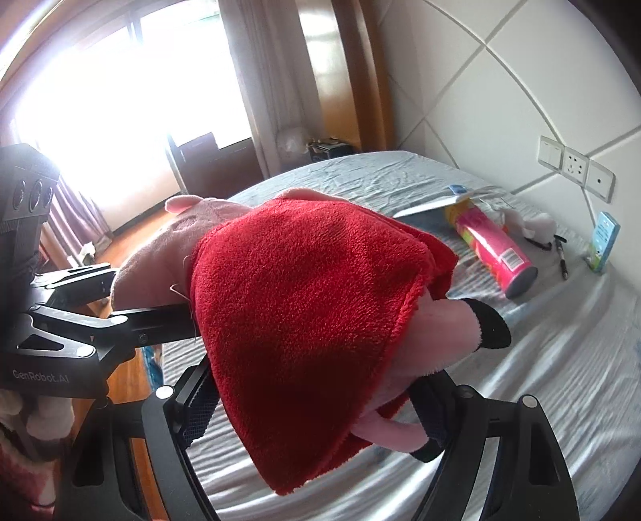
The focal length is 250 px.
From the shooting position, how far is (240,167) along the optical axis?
1.686 meters

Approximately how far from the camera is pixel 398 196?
1.857 ft

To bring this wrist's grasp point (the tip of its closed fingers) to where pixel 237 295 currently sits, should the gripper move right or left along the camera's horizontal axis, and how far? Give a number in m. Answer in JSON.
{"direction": "left", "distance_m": 0.025}

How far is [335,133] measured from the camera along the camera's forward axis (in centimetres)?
112.0

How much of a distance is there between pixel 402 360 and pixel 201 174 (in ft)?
6.249

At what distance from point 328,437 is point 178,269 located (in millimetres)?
100

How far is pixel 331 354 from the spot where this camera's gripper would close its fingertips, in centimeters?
7.2

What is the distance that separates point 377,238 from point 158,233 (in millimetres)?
122

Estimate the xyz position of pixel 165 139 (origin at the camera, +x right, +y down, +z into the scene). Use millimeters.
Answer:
(-1074, -959, 1336)

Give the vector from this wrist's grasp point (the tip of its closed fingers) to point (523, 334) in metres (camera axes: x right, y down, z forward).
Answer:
(0.286, 0.048, 0.115)

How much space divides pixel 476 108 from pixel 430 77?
0.697 feet

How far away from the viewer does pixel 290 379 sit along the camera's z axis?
0.061 meters

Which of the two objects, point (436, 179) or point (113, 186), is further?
point (113, 186)

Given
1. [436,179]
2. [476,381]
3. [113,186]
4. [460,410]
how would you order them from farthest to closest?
1. [113,186]
2. [436,179]
3. [476,381]
4. [460,410]

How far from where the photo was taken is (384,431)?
3.29 inches

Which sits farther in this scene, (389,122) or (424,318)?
(389,122)

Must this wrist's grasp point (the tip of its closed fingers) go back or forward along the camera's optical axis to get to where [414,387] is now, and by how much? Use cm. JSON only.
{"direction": "back", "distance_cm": 4.8}

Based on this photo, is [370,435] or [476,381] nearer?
[370,435]

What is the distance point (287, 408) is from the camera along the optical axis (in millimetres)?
61

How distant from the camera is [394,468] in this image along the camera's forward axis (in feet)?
0.600

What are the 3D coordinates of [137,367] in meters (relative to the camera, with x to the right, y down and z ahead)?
(-1.174, 0.619, 1.224)

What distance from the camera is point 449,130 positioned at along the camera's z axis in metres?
0.695

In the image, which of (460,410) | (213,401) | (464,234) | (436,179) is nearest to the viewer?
(460,410)

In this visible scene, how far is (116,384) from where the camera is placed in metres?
1.132

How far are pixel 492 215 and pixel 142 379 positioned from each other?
1812 millimetres

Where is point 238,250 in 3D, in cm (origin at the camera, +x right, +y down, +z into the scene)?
(-2.6, -0.8, 8.1)

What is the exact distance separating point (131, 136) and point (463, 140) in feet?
13.972
